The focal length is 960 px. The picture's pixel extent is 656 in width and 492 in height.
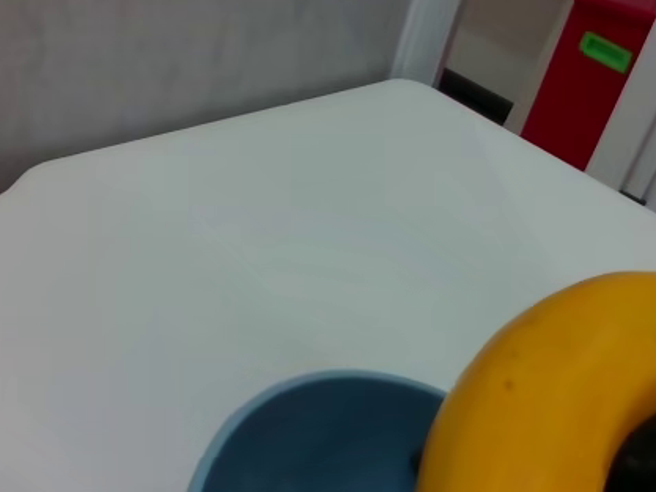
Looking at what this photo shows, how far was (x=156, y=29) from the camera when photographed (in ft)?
2.12

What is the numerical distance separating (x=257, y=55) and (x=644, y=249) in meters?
0.32

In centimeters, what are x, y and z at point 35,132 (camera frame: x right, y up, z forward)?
(-18.9, 7.3, 61.6)

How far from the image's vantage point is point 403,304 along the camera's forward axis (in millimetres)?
572

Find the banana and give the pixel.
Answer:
(534, 488)

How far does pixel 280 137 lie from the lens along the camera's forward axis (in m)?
0.72

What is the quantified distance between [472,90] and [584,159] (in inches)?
22.50

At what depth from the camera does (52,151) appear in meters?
0.64

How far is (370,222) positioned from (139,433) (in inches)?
10.18

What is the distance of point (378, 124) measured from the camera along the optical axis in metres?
0.78

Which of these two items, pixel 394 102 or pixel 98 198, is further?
pixel 394 102

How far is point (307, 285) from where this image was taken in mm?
567

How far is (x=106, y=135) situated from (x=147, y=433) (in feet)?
0.95

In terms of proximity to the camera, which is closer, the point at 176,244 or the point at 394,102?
the point at 176,244

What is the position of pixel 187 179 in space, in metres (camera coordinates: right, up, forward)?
(-0.094, 0.044, 0.640)

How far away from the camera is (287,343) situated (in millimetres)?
517

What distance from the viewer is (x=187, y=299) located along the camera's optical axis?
531 millimetres

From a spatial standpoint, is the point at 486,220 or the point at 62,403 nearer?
the point at 62,403
